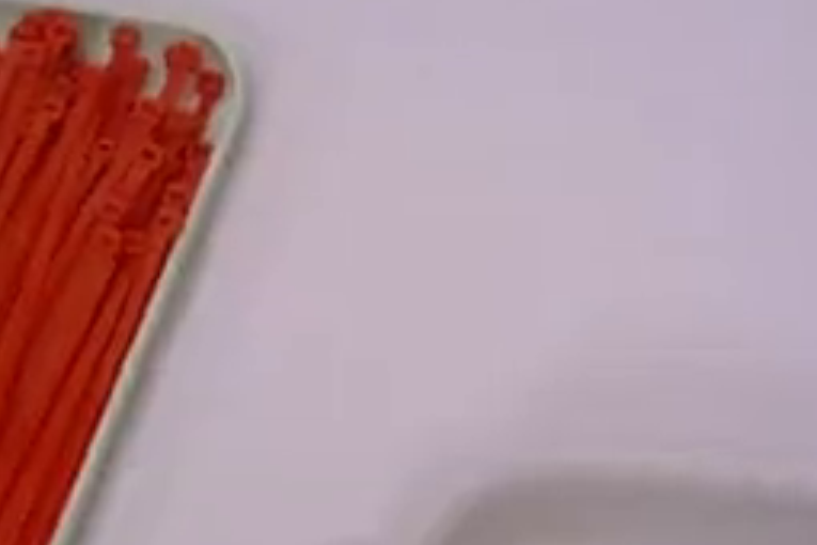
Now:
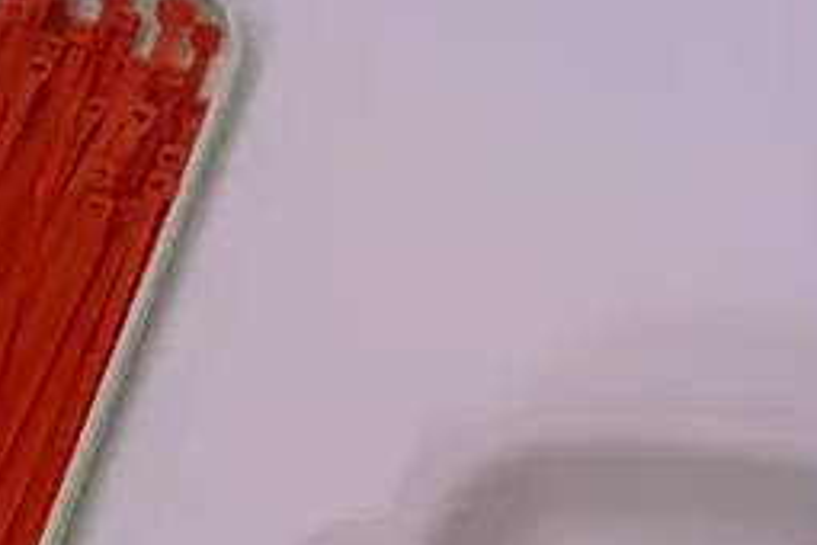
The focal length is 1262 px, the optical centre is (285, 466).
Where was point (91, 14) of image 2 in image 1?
[101, 58]
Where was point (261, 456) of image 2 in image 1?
[258, 483]
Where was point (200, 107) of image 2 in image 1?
[205, 149]
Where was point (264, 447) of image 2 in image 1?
[262, 473]
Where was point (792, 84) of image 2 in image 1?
[763, 146]
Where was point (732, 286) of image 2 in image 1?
[706, 332]
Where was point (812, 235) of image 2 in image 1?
[780, 286]
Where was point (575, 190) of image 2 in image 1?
[559, 239]
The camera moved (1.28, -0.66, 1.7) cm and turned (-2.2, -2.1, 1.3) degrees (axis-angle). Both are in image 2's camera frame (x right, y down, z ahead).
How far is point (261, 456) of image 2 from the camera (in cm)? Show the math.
In image 1: (258, 483)
Lens distortion: small
With the camera's turn undone = (258, 483) rotated by (2.2, 2.1, -1.3) degrees = (304, 435)
Shift in x = 304 - 261 = 43 px
Pixels from centre = 304 - 285 = 19 px
Depth = (focal length * move right - pixels from centre * move ahead) / shift = (1262 * 1.28 - 19 * 1.7) / 43 = (1615.36 - 32.3) / 43 = 1583.06 / 43 = 36.8 cm
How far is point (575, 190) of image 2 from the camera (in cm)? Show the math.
In image 1: (559, 239)
Lens distortion: small
With the camera's turn undone = (559, 239) rotated by (2.2, 2.1, -1.3) degrees = (604, 180)
Shift in x = 604 - 575 = 29 px
Pixels from centre = 604 - 285 = 319 px
Depth = (focal length * move right - pixels from centre * move ahead) / shift = (1262 * 1.28 - 319 * 1.7) / 29 = (1615.36 - 542.3) / 29 = 1073.06 / 29 = 37.0 cm
